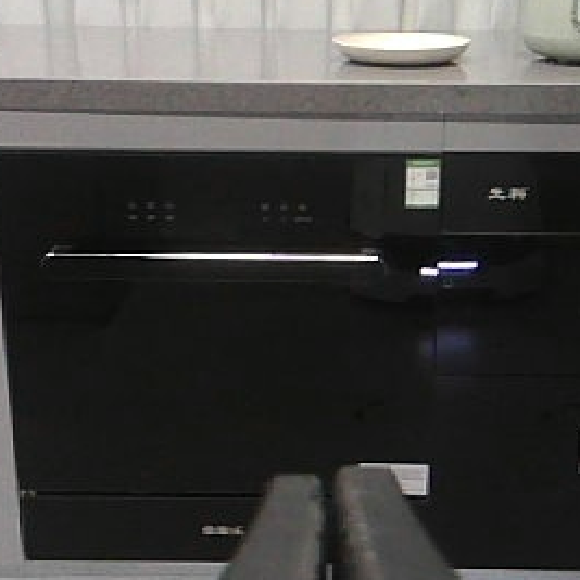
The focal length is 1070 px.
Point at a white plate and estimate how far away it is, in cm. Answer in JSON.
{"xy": [381, 48], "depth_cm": 144.9}
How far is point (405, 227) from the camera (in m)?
1.403
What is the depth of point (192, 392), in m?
1.485
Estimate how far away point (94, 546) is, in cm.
157.5
